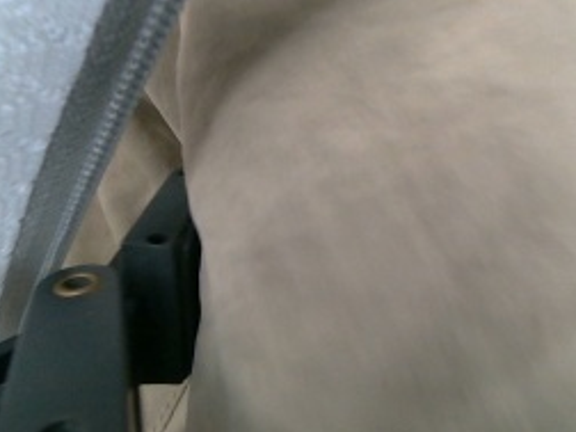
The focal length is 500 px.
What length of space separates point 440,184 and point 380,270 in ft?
0.045

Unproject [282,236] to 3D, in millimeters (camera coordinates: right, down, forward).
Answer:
(-1, 3, 68)

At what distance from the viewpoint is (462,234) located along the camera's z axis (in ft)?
0.200

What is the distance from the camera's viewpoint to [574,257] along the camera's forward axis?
0.060m

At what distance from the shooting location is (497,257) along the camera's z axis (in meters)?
0.059

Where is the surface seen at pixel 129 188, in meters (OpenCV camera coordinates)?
(-0.039, -0.007, 0.122)

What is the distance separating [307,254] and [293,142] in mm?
17

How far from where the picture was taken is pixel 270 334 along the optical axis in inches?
2.52

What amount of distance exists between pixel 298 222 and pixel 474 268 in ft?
0.077

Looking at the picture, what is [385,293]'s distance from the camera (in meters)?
0.061

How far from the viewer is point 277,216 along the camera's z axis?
0.069 m

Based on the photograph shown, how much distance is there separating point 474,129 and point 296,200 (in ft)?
0.084

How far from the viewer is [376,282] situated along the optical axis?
0.204 ft

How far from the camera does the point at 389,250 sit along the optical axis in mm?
63

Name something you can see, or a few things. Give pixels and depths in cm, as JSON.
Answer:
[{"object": "tan garment", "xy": [398, 209], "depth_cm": 6.4}]
